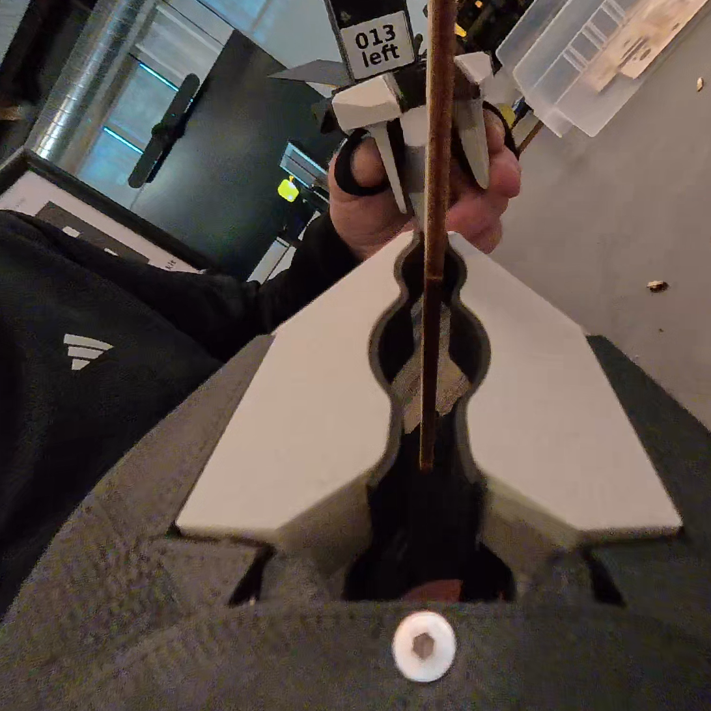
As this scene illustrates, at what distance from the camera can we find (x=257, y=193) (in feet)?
12.24

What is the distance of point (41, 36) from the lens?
160.20 inches

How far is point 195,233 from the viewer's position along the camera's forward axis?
388.6 cm

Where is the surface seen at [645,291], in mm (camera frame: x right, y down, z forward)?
(166, -37, 275)

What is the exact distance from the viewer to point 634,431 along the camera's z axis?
7.3 centimetres

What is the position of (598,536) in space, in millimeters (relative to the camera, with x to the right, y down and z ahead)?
(30, 21, 63)

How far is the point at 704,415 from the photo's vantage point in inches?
8.02

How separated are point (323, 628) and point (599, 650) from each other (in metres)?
0.03

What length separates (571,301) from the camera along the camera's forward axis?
340 mm

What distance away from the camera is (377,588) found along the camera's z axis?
28.0 cm

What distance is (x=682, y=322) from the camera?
0.780 ft

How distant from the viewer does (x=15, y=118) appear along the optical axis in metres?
4.30

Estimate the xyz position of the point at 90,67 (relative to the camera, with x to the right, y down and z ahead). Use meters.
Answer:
(-2.010, -2.266, 4.130)
